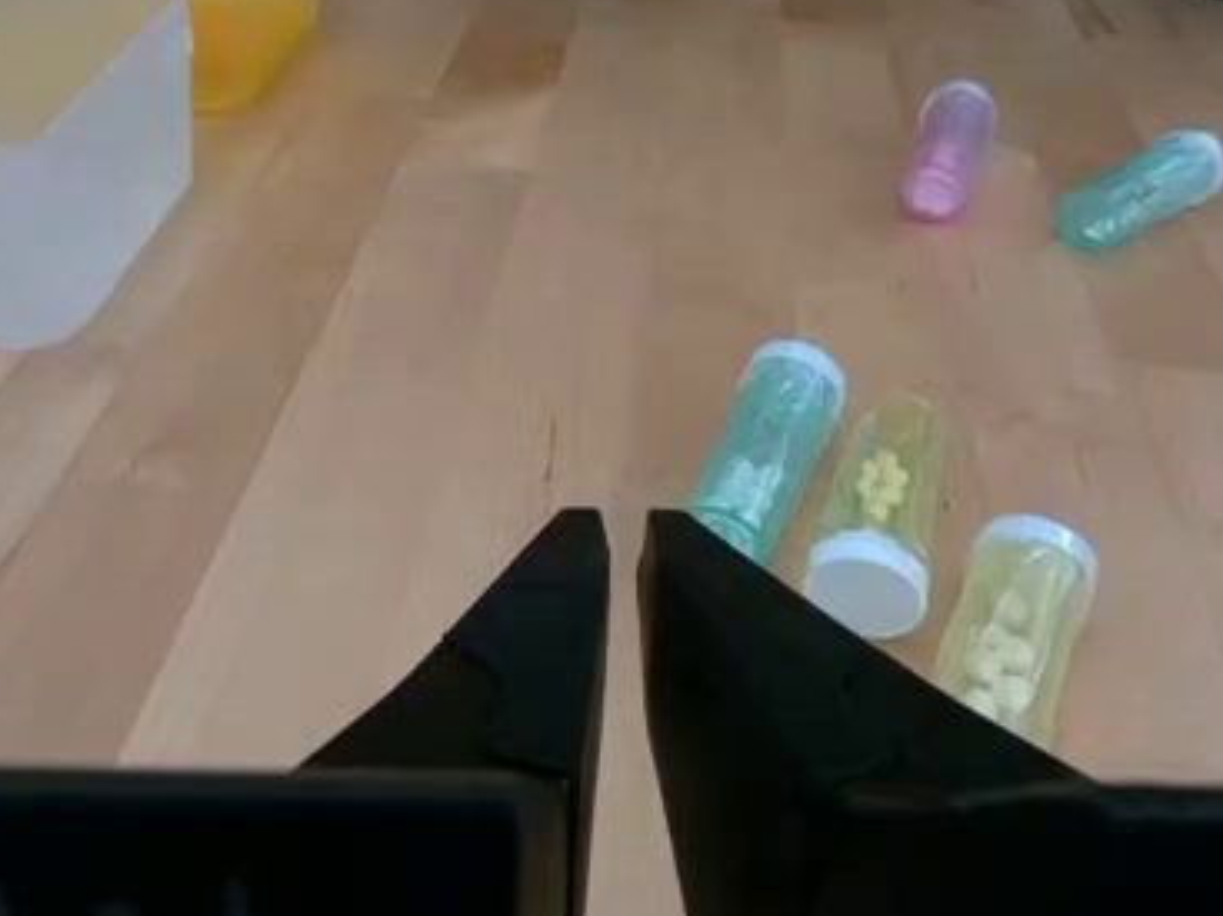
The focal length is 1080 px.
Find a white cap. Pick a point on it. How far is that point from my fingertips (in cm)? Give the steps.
Where the fingertips would meet: pixel (622, 564), depth ≈ 11.0 cm
White cap: pixel (864, 584), depth ≈ 24.1 cm
Forward = object depth − fingertip depth = 24.1 − 11.0 = 13.1 cm
Right of the fingertips ≈ 6.6 cm
Down from the fingertips ≈ 2.8 cm
Distance = √(forward² + right² + down²) = √(13.1² + 6.6² + 2.8²) = 14.9 cm
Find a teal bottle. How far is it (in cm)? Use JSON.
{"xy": [1174, 171], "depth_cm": 37.4}
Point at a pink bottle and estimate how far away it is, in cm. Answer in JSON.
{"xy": [954, 138], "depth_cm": 39.1}
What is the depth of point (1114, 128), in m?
0.453
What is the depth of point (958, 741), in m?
0.062
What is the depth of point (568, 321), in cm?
34.1
